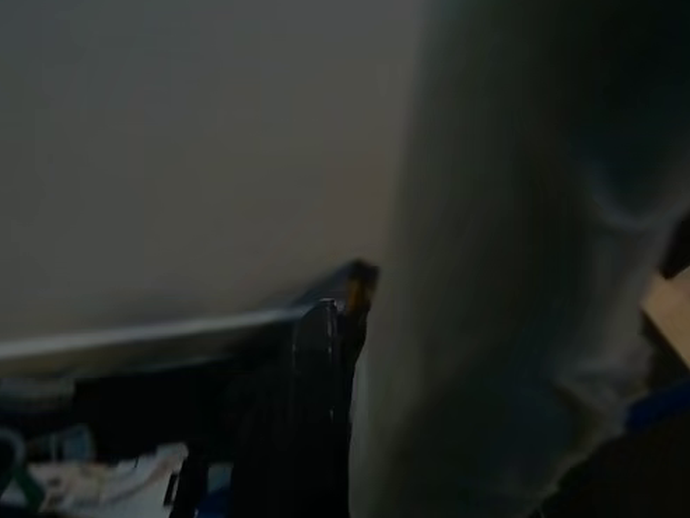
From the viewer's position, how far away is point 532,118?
6.4 cm

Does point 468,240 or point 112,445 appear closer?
point 468,240

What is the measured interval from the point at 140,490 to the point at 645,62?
2.139 feet

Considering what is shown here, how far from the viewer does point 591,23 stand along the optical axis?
0.209 ft

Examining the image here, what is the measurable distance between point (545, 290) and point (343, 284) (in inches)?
28.21

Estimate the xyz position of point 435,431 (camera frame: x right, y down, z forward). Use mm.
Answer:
(8, 15, 50)

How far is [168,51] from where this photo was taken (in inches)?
16.19

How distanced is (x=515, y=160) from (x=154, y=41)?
0.397 m

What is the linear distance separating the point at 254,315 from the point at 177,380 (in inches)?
5.00

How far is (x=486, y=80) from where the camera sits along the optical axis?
60 millimetres

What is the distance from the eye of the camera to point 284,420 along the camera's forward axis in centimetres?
6.7

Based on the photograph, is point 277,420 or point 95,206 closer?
point 277,420

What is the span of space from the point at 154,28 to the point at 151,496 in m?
0.473

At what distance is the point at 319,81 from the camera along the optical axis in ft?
1.605

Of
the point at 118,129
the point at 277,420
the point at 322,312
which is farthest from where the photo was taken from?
the point at 118,129

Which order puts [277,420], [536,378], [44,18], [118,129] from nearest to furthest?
1. [536,378]
2. [277,420]
3. [44,18]
4. [118,129]

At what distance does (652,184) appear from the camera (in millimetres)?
46

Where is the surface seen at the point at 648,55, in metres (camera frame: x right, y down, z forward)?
(0.033, -0.022, 0.062)

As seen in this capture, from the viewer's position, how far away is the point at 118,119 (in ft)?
1.425

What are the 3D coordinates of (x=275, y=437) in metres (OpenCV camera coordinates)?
(-0.009, 0.022, 0.069)

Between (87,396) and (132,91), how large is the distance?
39.2cm

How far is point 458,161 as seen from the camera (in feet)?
0.226

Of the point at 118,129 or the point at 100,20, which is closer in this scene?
the point at 100,20
